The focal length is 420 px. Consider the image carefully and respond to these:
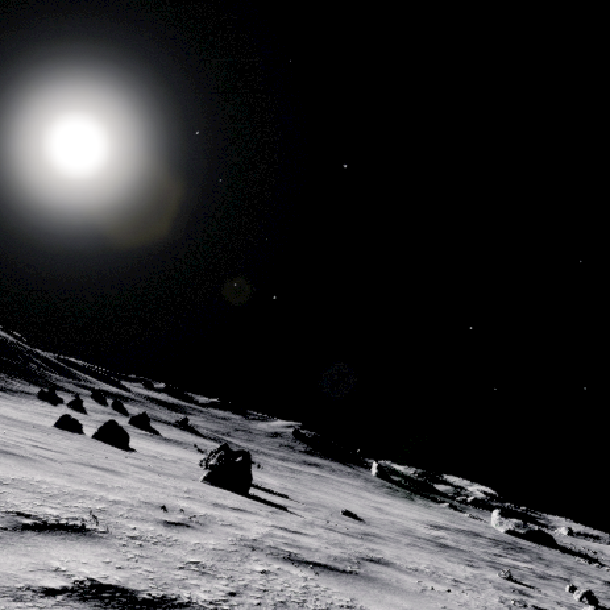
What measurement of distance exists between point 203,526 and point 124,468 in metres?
4.00

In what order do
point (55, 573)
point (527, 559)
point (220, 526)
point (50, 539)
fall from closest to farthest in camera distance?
point (55, 573) < point (50, 539) < point (220, 526) < point (527, 559)

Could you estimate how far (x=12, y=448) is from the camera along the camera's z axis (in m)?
5.23

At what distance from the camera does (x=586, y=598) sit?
8.02m

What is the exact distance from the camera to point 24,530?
2.28 metres

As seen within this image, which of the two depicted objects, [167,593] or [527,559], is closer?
[167,593]

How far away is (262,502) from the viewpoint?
8.80 meters

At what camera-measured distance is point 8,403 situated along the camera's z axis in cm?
2535

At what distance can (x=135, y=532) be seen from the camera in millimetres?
2944

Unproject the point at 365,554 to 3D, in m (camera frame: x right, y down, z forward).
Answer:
(0.79, 3.36, 5.44)

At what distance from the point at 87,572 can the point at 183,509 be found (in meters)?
2.79

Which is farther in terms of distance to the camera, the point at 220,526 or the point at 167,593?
the point at 220,526

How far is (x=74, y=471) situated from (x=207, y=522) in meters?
1.99

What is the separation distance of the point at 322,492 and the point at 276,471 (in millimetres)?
6604

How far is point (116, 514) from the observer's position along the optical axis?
11.0 feet

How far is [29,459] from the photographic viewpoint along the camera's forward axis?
480 cm

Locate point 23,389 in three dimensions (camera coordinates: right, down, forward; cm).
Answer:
(-2595, 807, 3665)

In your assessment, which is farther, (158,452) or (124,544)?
(158,452)

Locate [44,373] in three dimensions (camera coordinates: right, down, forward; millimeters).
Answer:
(-32146, 8869, 49333)

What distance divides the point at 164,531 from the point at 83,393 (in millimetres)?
53342

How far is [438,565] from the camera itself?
669cm

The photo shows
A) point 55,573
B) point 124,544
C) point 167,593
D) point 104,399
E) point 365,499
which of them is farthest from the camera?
point 104,399

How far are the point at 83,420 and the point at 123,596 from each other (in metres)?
29.5
